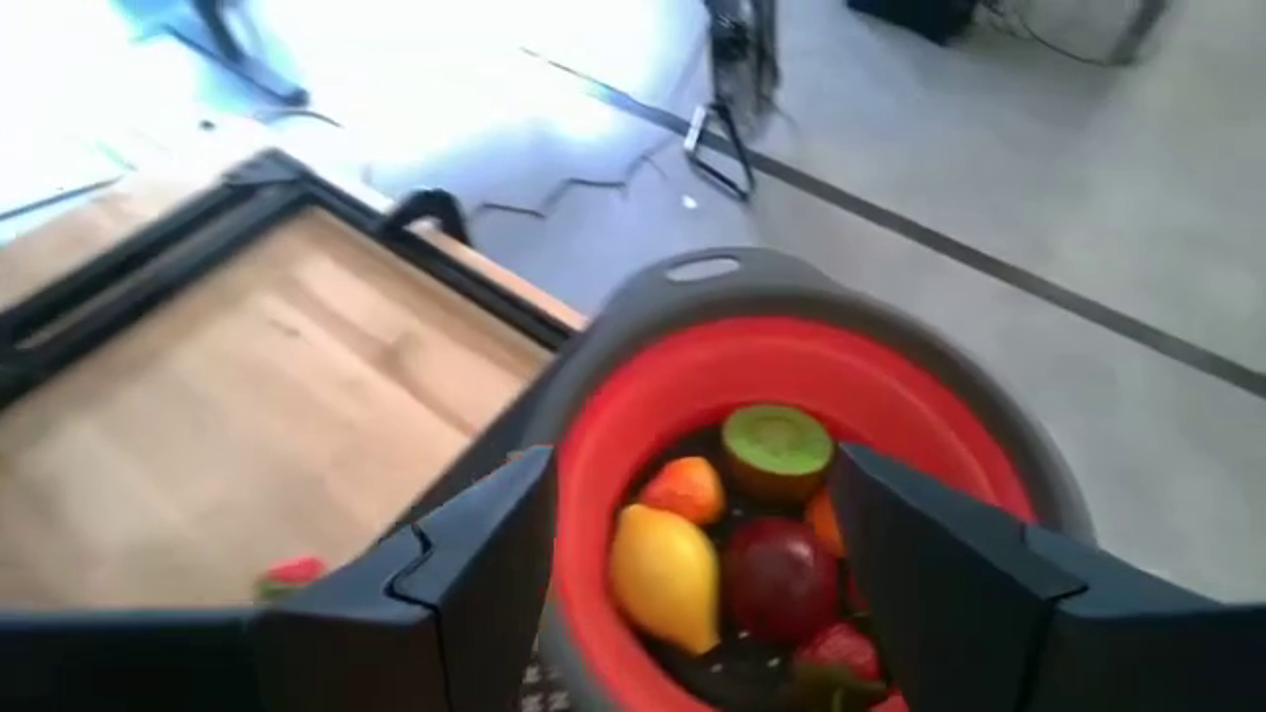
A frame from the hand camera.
The segment joining the yellow lemon located at [665, 574] and the dark-red plum located at [780, 580] has a length of 44 mm.
The breadth of the dark-red plum is about 45 mm.
